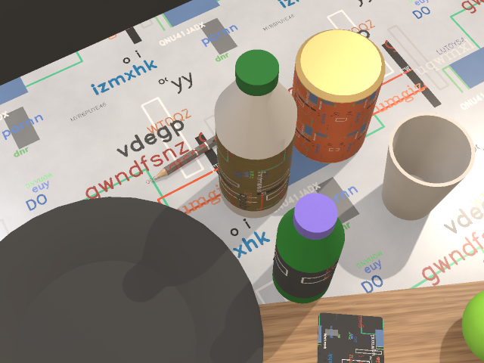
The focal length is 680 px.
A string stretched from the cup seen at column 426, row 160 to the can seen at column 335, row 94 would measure 121 mm.
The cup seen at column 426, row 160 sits 604 mm from the camera.
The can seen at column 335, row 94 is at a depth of 541 mm.
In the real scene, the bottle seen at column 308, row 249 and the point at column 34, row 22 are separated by 458 mm, point to point.
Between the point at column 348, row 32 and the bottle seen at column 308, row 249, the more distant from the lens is the point at column 348, row 32.
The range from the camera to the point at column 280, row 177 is 559 mm.
